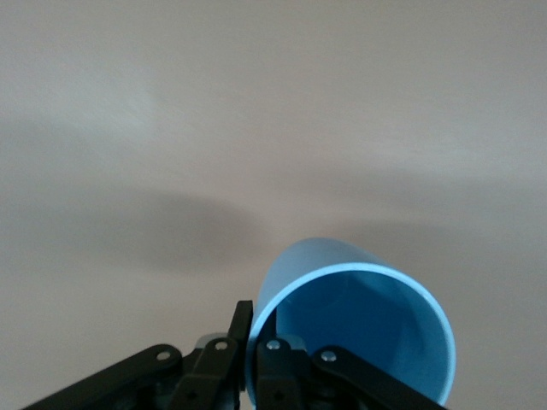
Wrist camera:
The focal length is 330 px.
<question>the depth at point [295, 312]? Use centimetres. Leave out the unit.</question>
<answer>23.3</answer>
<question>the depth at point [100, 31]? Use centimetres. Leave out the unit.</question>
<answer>28.2</answer>
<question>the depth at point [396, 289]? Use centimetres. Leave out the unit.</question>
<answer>18.0</answer>
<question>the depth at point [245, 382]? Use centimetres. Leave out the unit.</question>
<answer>12.8</answer>
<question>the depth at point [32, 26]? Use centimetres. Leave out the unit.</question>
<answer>28.0</answer>
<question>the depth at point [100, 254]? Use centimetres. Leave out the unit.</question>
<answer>31.9</answer>
